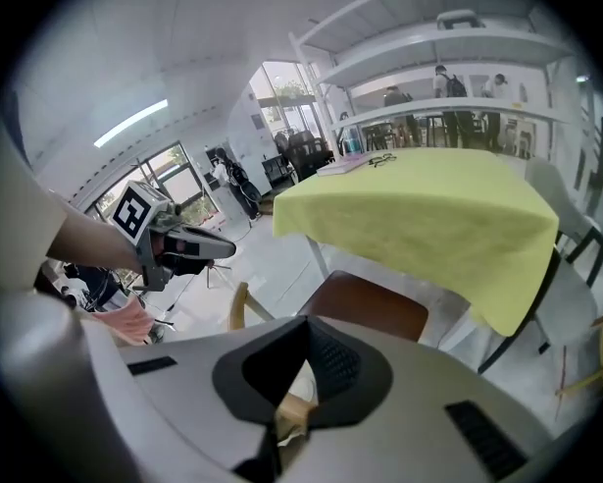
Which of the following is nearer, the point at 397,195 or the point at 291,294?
the point at 397,195

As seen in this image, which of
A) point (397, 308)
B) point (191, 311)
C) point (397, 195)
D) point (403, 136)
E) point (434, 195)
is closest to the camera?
point (434, 195)

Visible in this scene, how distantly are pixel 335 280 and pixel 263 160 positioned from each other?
4.51 meters

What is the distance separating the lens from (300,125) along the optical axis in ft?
15.51

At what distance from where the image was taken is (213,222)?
3.40 meters

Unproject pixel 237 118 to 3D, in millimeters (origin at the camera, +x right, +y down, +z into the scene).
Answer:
(-1815, -3461, 3324)

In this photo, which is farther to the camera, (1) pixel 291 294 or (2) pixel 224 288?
(2) pixel 224 288

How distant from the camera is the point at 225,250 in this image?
202mm

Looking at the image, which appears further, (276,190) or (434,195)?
(276,190)

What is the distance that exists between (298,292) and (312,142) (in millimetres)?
1813

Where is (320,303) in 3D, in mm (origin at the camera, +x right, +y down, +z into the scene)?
(70, 236, 534)

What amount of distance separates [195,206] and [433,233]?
4524mm

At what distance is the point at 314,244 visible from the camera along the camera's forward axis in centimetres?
74.0

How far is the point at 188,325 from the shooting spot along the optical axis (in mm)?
1308

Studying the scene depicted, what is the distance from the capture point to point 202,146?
304.3cm

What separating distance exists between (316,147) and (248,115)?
3440 millimetres

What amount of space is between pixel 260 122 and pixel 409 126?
4.16 m

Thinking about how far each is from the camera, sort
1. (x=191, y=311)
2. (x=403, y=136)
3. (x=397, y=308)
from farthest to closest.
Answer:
(x=403, y=136) > (x=191, y=311) > (x=397, y=308)

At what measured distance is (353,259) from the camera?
1.21 m

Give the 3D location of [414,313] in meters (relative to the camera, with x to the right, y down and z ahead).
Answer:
(0.343, 0.220, 0.358)

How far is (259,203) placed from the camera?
3.45 m

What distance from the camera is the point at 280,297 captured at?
46.41 inches

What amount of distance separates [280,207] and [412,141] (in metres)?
4.52
